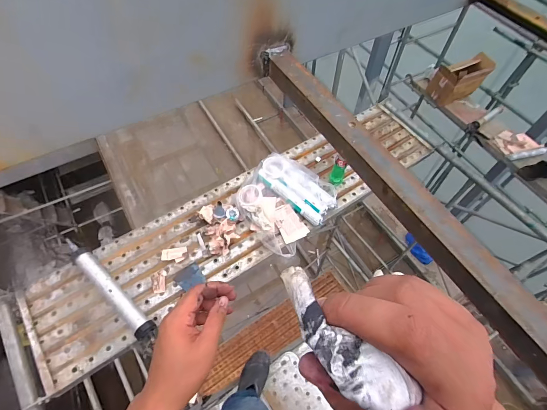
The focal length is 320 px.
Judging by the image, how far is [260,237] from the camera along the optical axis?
1.20 m

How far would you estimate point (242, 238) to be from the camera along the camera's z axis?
47.87 inches

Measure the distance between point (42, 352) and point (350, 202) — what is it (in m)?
1.16

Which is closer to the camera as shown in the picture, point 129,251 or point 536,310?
point 536,310

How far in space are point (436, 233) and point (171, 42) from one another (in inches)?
16.40

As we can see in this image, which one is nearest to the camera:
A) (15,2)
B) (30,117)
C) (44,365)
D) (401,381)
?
(401,381)

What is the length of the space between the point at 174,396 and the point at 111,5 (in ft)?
1.45

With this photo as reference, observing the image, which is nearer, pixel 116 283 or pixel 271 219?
pixel 116 283

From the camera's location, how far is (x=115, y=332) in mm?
1034

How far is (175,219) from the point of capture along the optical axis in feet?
4.10

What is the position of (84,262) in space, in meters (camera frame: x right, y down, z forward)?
(-0.635, 0.193, 1.098)

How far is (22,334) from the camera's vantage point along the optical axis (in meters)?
1.06

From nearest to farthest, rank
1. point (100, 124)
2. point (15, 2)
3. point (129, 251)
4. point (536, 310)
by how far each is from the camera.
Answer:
point (536, 310), point (15, 2), point (100, 124), point (129, 251)

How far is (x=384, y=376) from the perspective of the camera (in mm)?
126

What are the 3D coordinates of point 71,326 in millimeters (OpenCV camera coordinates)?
(-650, 395, 1056)

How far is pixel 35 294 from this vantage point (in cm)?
111.3

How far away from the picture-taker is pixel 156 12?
396mm

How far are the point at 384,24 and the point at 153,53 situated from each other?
460mm

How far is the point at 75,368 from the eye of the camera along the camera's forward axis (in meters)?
0.98

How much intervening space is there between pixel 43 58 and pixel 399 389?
1.542 ft

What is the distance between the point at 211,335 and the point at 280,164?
3.245ft

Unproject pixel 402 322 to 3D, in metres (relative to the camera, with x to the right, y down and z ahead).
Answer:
(0.052, 0.047, 0.124)

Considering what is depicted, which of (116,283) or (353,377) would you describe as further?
(116,283)
